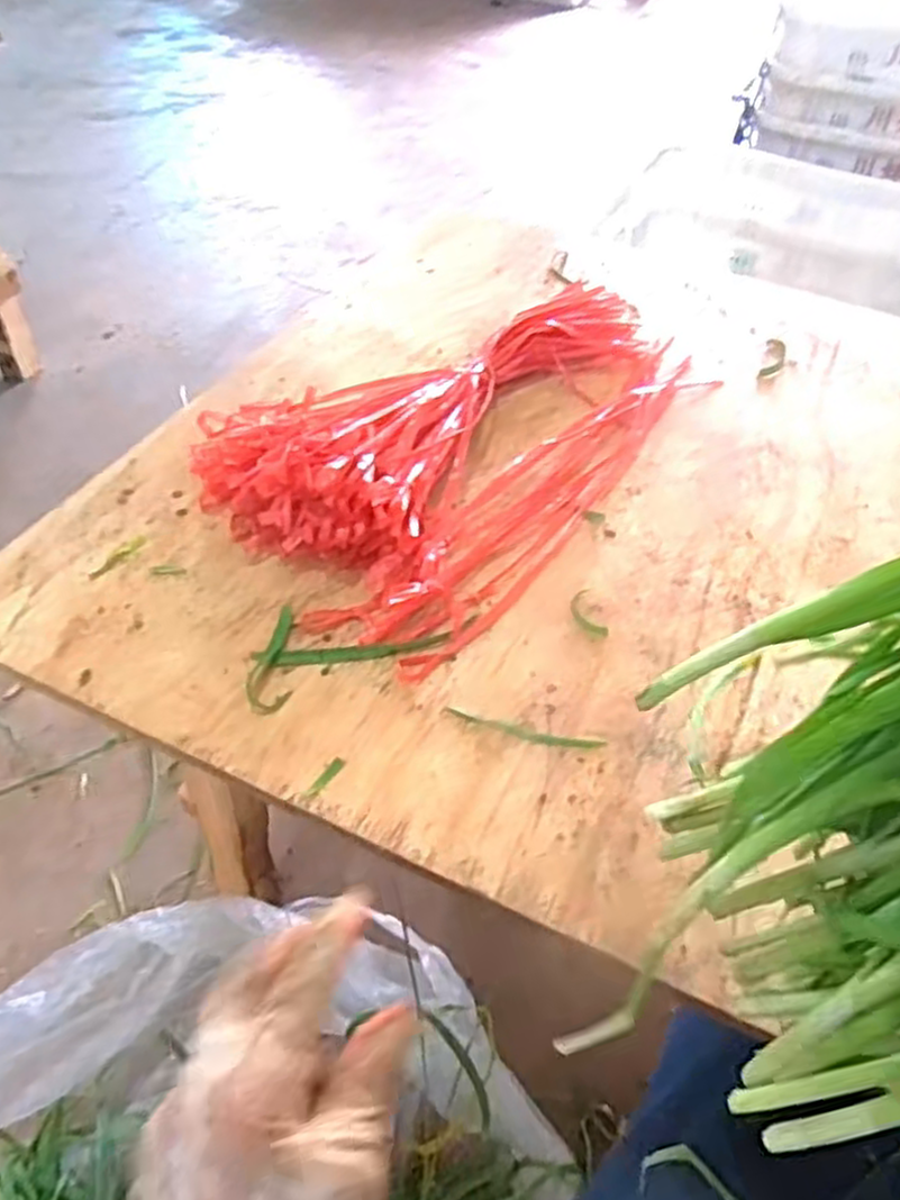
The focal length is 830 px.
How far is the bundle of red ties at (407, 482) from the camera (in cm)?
53.7
